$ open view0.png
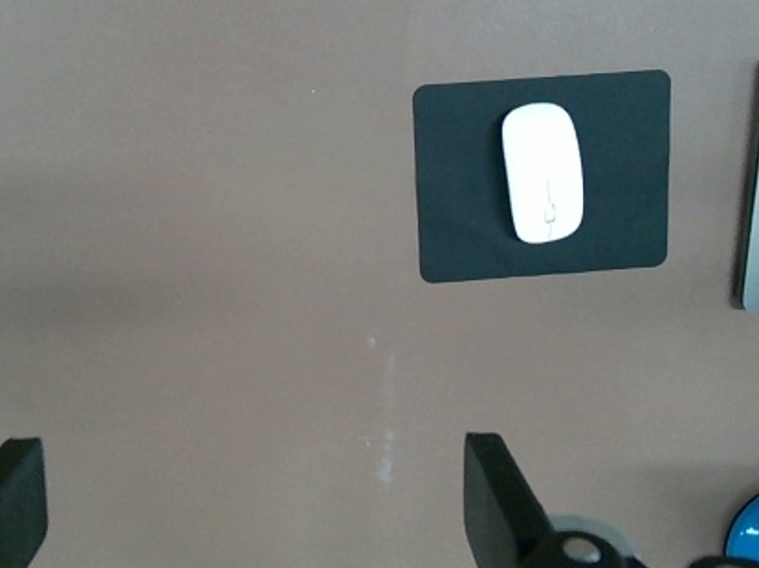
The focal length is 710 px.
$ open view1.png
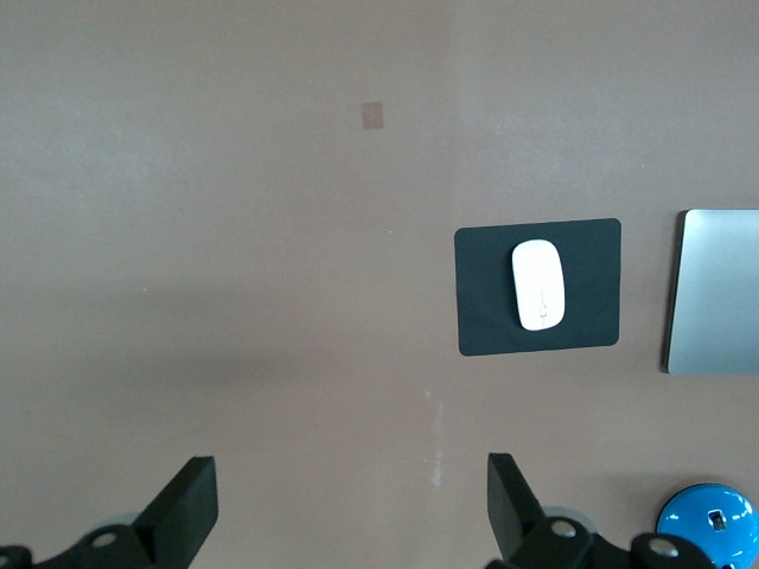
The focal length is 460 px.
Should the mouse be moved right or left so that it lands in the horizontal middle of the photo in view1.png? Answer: left
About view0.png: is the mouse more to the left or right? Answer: right
